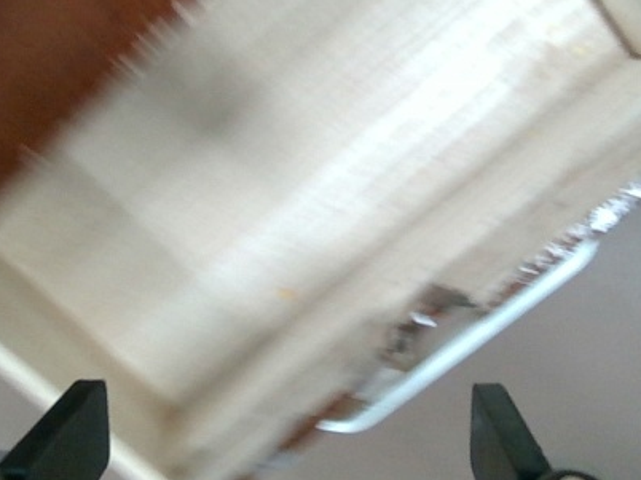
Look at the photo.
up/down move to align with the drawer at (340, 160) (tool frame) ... 6.0 centimeters up
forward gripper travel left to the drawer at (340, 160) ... 16.2 centimeters
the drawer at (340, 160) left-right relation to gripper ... right
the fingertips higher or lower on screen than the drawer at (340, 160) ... lower
